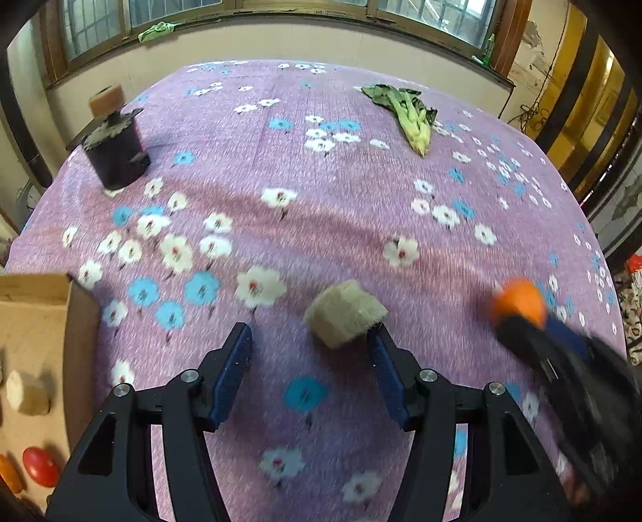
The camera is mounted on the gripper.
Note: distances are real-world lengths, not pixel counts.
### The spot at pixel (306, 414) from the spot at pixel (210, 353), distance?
About 55 mm apart.

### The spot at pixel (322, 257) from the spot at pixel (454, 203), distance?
About 140 mm apart.

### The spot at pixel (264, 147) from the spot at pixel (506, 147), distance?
About 424 mm apart.

